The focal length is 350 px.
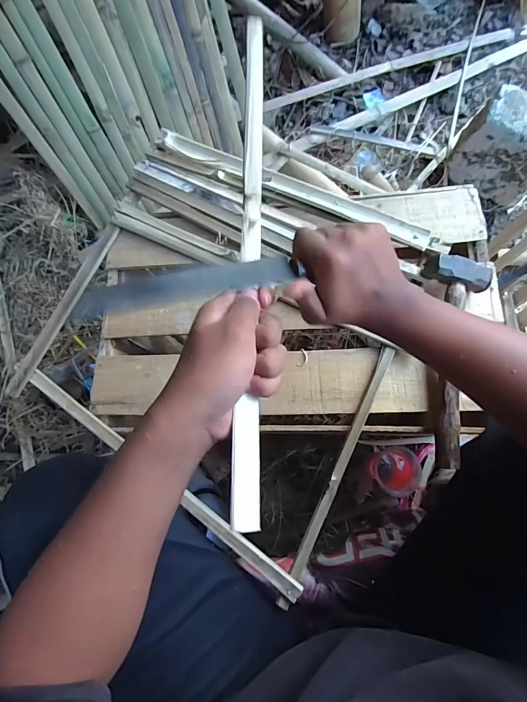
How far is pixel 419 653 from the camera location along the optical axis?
27.2 cm

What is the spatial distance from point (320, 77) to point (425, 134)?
0.314m

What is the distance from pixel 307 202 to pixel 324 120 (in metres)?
0.580

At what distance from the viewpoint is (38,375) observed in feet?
1.748

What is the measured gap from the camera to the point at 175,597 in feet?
1.109

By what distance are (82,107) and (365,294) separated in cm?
79.4

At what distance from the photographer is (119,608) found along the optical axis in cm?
26.7

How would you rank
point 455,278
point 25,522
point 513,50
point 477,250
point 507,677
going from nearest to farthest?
point 507,677
point 25,522
point 455,278
point 477,250
point 513,50

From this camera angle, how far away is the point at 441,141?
884 mm

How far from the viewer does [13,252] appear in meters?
0.944

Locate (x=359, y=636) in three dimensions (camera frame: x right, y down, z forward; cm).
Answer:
(9.0, 26.7, 32.4)

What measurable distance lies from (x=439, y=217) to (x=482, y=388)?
0.320 meters

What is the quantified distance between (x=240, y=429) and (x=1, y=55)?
882mm

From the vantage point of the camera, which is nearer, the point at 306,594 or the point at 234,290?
the point at 234,290

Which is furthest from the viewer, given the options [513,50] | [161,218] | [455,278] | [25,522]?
[513,50]

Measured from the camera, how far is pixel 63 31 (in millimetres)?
658

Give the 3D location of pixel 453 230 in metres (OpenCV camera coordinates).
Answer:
(0.279, -0.177, 0.509)

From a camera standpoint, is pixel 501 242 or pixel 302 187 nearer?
pixel 302 187

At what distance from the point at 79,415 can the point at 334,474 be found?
0.373m

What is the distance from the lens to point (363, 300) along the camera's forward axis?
0.312 m

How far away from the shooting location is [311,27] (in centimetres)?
96.6

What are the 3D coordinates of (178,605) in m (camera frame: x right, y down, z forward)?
(-0.083, 0.248, 0.337)
